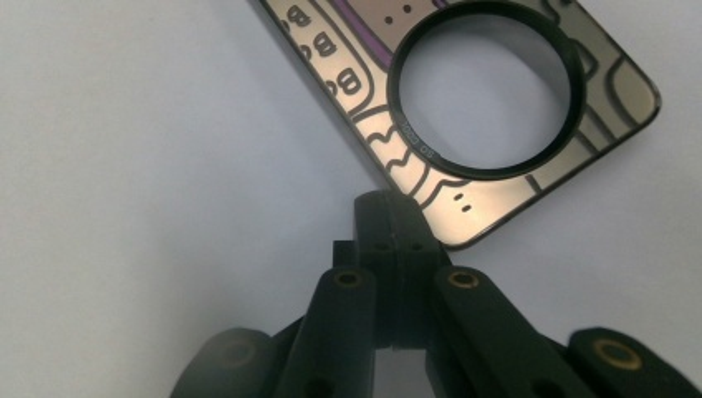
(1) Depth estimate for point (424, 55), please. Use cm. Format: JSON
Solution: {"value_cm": 12.3}
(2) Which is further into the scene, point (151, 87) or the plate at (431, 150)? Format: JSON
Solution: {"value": "point (151, 87)"}
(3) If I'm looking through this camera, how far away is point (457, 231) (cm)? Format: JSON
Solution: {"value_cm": 9.8}
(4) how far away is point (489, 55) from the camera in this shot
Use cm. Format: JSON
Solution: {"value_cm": 12.0}
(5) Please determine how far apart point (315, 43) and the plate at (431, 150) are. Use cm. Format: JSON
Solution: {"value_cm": 5.2}
